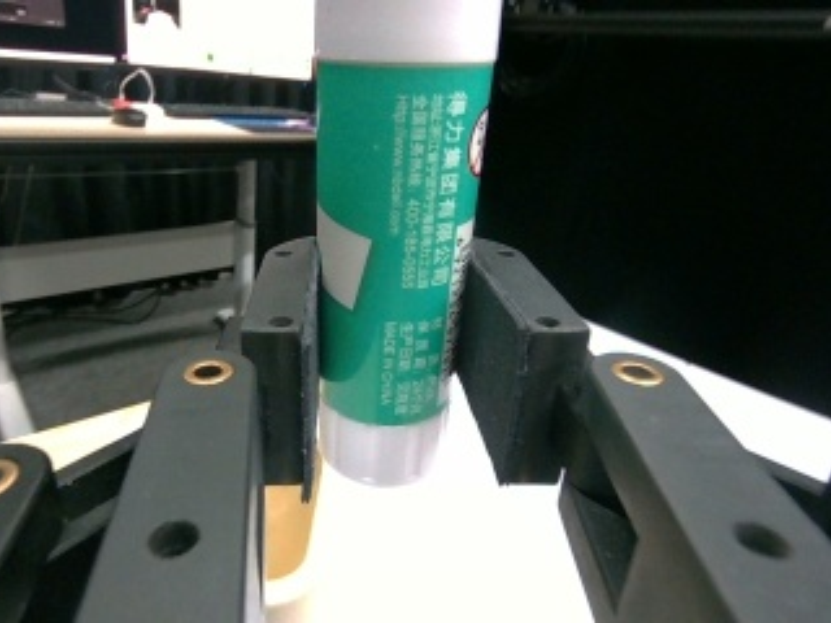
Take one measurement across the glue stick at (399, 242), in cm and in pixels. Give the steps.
Real size ≈ 2.5 cm
Edges: (318, 242), (468, 242)
Size in pixels = 468 − 318 = 150 px
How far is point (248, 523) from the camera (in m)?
0.052
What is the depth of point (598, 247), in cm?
134.4
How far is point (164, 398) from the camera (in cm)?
6.8
